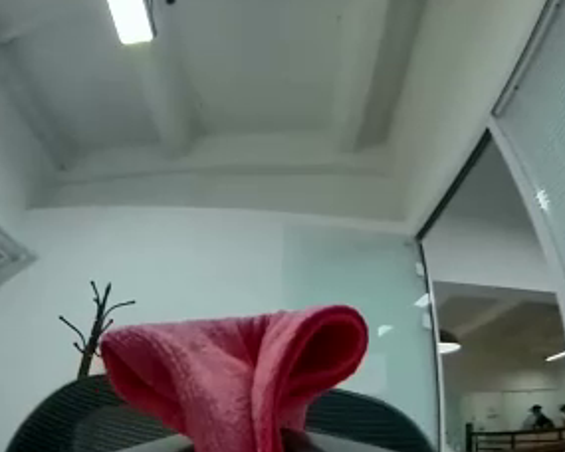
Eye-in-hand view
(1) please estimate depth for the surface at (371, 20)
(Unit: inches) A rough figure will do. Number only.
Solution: 69
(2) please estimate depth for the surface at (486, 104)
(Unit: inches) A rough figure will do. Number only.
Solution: 47
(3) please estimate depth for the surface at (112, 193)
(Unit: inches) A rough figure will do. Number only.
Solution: 89
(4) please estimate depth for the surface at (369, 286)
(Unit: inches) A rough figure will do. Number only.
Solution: 66
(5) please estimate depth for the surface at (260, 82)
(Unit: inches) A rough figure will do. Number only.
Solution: 90
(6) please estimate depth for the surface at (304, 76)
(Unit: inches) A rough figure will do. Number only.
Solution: 89
